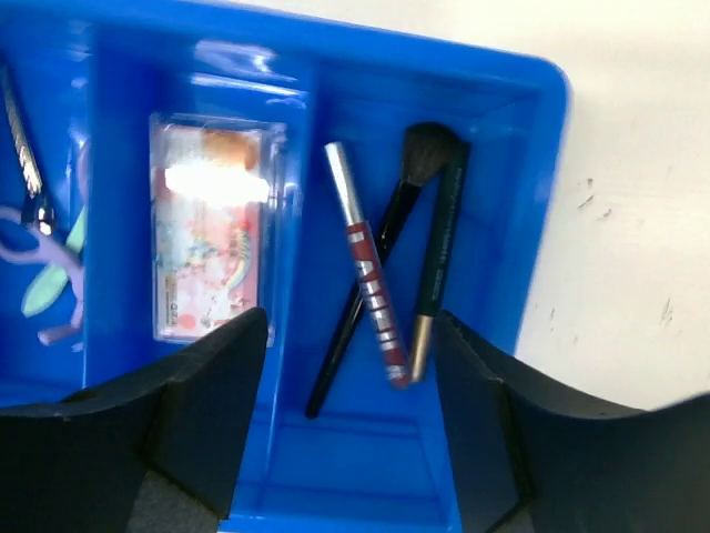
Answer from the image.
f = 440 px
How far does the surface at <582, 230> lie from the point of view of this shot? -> It's 25.1 cm away.
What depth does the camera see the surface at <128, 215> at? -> Maybe 19.5 cm.
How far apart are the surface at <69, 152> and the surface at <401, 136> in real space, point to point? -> Around 16.7 cm, point to point.
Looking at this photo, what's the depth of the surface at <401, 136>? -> About 22.6 cm from the camera.
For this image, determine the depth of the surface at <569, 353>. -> The surface at <569, 353> sits about 26.5 cm away.
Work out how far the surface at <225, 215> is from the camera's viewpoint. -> Maybe 21.5 cm.
